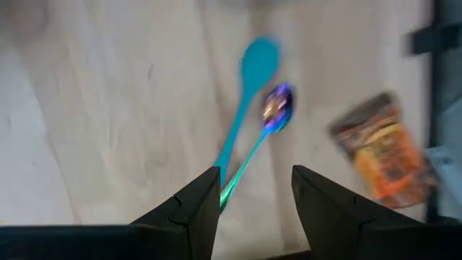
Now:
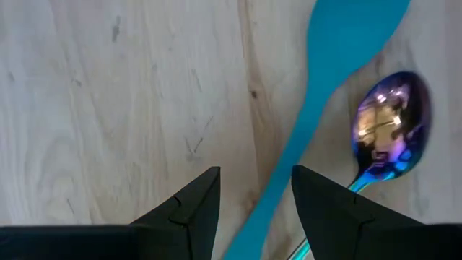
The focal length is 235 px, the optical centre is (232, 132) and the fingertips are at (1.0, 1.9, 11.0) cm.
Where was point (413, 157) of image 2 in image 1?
[287, 119]
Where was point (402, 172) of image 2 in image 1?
[283, 127]
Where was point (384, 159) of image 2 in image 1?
[276, 121]
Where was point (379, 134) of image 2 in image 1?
[274, 111]
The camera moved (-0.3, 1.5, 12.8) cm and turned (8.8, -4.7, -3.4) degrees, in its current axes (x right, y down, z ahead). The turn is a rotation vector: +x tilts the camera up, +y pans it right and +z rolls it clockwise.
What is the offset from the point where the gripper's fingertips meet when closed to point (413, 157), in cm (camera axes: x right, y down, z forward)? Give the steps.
Match in image 1: (287, 119)
Lens distortion: small
Corrected for the turn = (287, 119) rotated by (-8.8, 4.7, 3.4) degrees = (308, 159)
Shift in x = 308 − 413 = -105 px
Pixels from centre = 308 − 232 = 76 px
Depth = (focal length × move right − pixels from centre × move ahead) / shift = (235 × (-0.3) − 76 × 12.8) / (-105) = (-70.5 − 972.8) / (-105) = -1043.3 / (-105) = 9.9 cm
Right of the camera = (x − centre x) × depth / focal length = (413 − 232) × 9.9 / 235 = 7.6 cm
Down from the camera = (y − centre y) × depth / focal length = (157 − 132) × 9.9 / 235 = 1.1 cm
Offset = (right, down, depth) − fingertips = (7.6, 1.1, 9.9) − (1.0, 1.9, 11.0) = (6.6, -0.8, -1.1) cm
Between the fingers? no
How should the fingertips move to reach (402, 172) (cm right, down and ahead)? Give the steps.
Match in image 1: (283, 127)
Lens distortion: small
Corrected for the turn = (283, 127) rotated by (-8.8, 4.7, 3.4) degrees = (303, 167)
Shift in x = 303 − 402 = -99 px
Pixels from centre = 303 − 232 = 71 px
Depth = (focal length × move right − pixels from centre × move ahead) / shift = (235 × (-0.3) − 71 × 12.8) / (-99) = (-70.5 − 908.8) / (-99) = -979.3 / (-99) = 9.9 cm
Right of the camera = (x − centre x) × depth / focal length = (402 − 232) × 9.9 / 235 = 7.2 cm
Down from the camera = (y − centre y) × depth / focal length = (172 − 132) × 9.9 / 235 = 1.7 cm
Offset = (right, down, depth) − fingertips = (7.2, 1.7, 9.9) − (1.0, 1.9, 11.0) = (6.2, -0.2, -1.1) cm
Between the fingers? no
